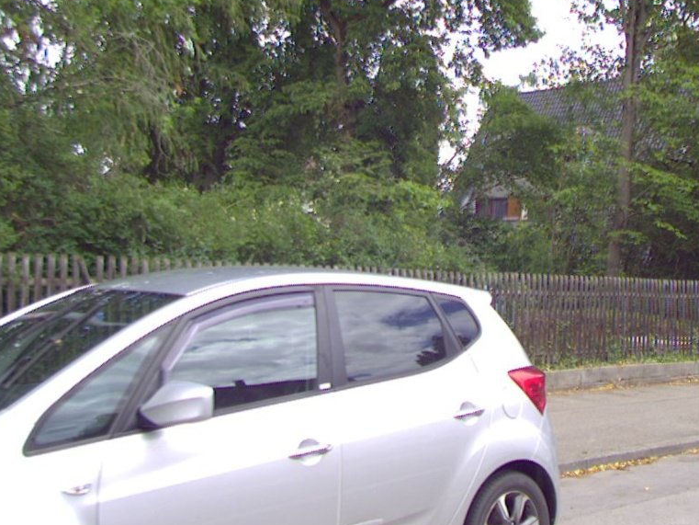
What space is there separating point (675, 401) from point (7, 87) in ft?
27.0

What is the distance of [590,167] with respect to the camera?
910 inches

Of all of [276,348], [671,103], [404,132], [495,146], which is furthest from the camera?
[404,132]

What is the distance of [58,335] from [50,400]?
49cm

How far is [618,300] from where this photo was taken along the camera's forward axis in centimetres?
1250

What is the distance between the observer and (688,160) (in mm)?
22788

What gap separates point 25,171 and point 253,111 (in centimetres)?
2546

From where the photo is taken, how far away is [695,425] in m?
9.38

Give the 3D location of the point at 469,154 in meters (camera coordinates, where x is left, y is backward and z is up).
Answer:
(-3.47, -26.20, 2.96)

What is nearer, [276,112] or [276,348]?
[276,348]

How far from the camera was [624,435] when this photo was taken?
8.70m

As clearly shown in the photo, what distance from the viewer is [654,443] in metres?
8.39

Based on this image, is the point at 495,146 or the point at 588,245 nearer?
the point at 588,245

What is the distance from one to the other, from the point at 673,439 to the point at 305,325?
228 inches

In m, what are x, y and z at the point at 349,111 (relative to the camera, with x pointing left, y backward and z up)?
(-0.05, -31.93, 5.03)

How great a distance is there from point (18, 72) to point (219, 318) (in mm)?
5634

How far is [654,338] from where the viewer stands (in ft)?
42.8

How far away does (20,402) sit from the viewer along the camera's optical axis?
305 centimetres

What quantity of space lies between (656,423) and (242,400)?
6.59 metres

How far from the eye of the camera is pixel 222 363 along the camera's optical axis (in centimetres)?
466

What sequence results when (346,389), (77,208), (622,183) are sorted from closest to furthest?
(346,389), (77,208), (622,183)

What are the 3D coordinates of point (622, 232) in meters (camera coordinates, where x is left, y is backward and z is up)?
(-5.98, -19.77, 0.62)

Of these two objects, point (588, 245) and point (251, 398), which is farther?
point (588, 245)
